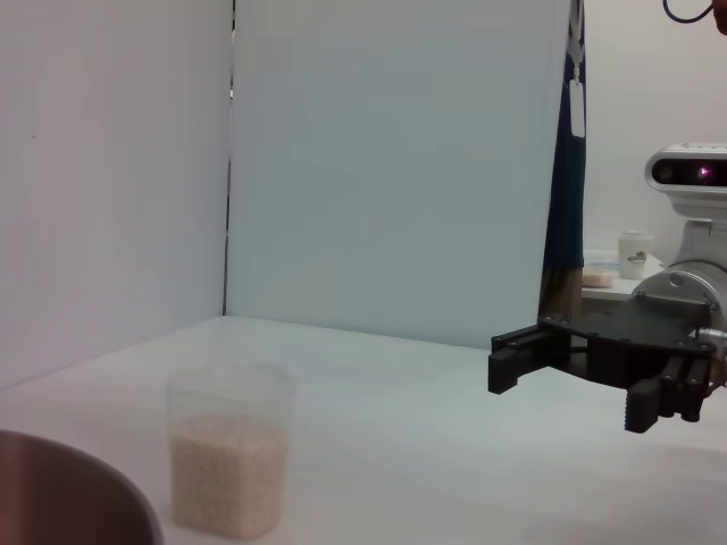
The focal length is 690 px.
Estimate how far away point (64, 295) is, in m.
0.63
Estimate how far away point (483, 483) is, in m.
0.45
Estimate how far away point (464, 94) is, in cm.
78.1
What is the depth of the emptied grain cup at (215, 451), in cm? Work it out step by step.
Actual size ≈ 6.2 cm
Opposite edges: (170, 451), (286, 451)
Size in the image = 286 - 170 = 116 px
Distance from the camera = focal length × actual size / size in the image = 690 × 6.2 / 116 = 36.9 cm
